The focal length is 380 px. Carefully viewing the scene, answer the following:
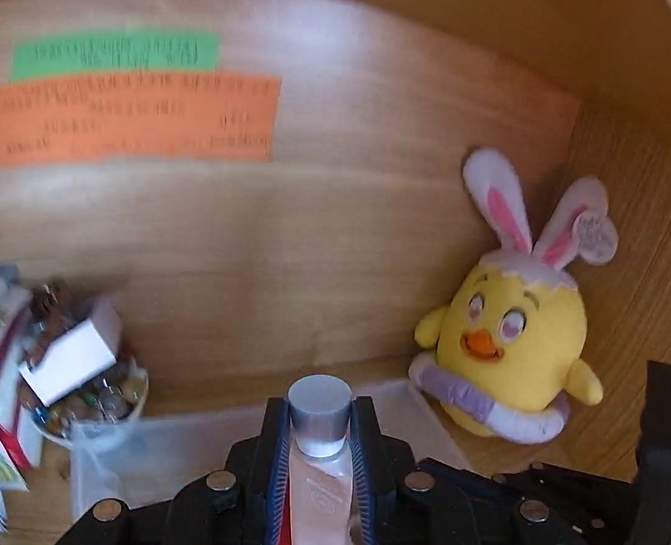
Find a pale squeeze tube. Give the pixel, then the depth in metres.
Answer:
(319, 492), 0.120 metres

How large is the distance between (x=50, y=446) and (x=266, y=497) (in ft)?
0.952

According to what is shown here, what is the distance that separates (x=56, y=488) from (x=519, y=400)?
398mm

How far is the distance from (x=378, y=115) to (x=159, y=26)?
17.4cm

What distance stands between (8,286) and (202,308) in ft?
0.559

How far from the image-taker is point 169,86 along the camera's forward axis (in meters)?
0.212

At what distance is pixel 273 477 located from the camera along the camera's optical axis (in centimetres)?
7.9

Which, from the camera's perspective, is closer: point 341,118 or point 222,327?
point 341,118

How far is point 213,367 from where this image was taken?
34.5 cm

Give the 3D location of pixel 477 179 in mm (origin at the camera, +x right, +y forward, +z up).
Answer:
(131, 326, 88)

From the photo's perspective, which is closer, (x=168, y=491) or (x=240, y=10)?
(x=240, y=10)

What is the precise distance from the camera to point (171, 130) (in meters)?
0.229

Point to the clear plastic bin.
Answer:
(174, 439)

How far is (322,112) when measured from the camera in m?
0.262

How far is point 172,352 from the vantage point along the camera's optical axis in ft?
1.043

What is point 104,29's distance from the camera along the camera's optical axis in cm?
17.0

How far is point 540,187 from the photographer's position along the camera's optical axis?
374 mm

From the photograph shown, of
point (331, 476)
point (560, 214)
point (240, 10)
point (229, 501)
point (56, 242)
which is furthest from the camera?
point (560, 214)

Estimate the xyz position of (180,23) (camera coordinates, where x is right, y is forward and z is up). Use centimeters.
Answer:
(-9.6, 19.0, 16.4)
